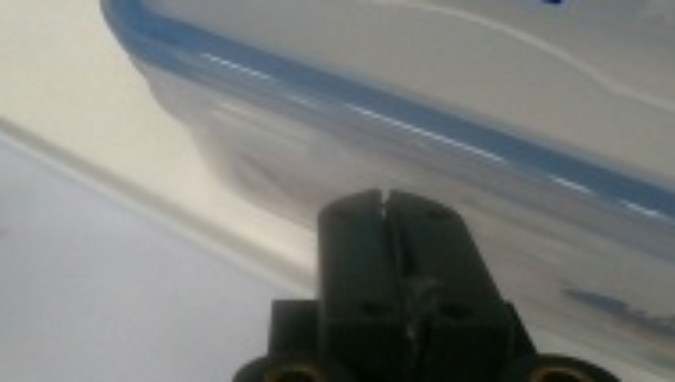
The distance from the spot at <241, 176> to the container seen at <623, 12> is 3.2 inches.
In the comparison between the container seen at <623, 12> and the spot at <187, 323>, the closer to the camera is the container seen at <623, 12>.
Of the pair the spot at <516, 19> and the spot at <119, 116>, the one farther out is the spot at <119, 116>.
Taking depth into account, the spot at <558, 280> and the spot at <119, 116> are 4.6 inches apart.
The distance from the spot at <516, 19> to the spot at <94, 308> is 4.3 inches.
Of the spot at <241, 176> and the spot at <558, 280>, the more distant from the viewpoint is the spot at <241, 176>.
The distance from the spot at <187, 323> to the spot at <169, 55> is 2.6 inches.
